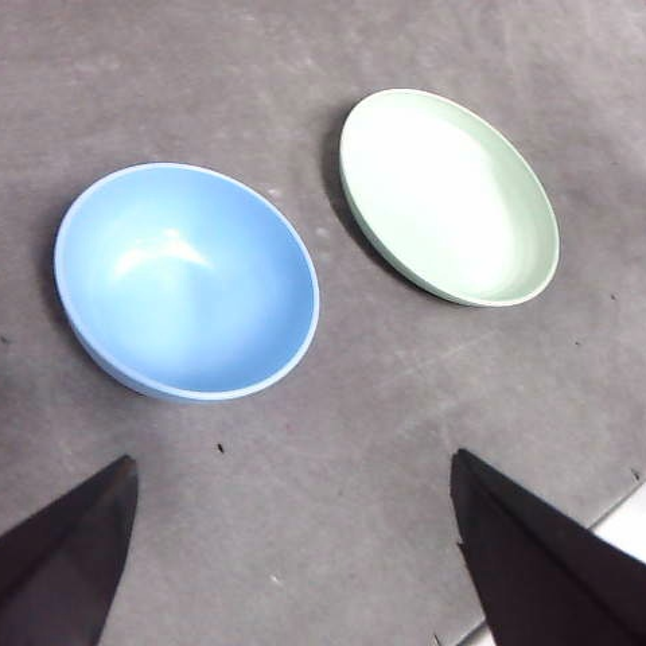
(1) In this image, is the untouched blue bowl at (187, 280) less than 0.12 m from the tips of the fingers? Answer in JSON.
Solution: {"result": false}
